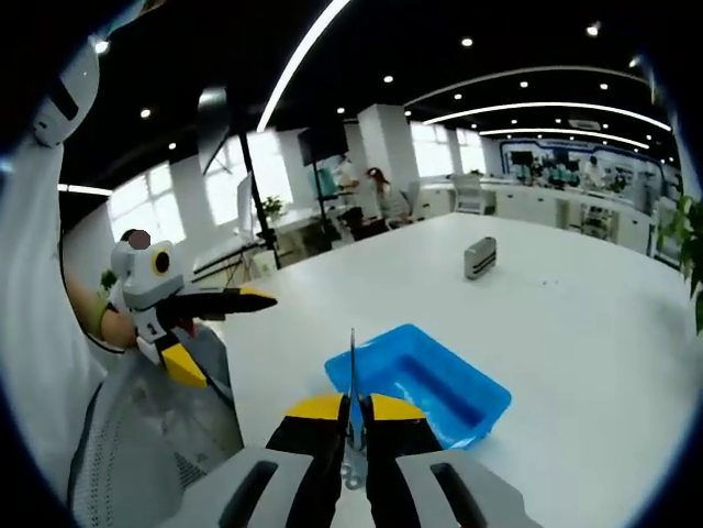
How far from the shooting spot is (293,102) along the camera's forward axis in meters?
2.988

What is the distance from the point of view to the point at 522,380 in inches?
8.33

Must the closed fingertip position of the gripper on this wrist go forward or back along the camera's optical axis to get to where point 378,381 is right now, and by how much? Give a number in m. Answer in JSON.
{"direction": "forward", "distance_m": 0.144}

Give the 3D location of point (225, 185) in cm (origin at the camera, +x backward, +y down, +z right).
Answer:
(-351.7, -177.6, -235.5)

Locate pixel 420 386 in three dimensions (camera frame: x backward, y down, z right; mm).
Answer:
(-249, 124, 78)

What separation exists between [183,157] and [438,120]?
222.72 inches

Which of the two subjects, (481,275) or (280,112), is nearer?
(481,275)

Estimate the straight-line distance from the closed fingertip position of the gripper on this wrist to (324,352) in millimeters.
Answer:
232

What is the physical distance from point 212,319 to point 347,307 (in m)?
0.267

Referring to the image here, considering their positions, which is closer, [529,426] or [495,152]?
[529,426]

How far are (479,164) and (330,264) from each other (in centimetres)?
702.1

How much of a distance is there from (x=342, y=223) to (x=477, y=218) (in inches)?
66.13

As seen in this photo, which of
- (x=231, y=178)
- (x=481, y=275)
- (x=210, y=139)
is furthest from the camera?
(x=231, y=178)

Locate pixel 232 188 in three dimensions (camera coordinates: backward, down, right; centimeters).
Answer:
(-359.9, -172.2, -224.3)

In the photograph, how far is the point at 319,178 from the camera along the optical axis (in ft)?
6.019

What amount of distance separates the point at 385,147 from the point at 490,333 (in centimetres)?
412.7

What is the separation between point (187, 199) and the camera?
3.212m

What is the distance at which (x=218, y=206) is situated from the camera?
355.0 centimetres

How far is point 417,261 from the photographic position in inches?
23.92

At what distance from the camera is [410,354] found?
0.941ft

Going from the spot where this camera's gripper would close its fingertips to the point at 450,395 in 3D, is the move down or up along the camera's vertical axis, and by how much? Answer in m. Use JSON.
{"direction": "down", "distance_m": 0.064}

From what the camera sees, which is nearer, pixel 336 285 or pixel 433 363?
pixel 433 363

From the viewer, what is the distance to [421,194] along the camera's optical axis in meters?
3.417

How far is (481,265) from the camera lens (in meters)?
0.457

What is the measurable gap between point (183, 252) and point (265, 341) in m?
4.303

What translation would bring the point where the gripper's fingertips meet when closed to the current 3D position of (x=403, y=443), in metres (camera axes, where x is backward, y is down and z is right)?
(0.066, -0.011, 0.012)

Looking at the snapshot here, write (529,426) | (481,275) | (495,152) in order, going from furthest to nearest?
(495,152), (481,275), (529,426)
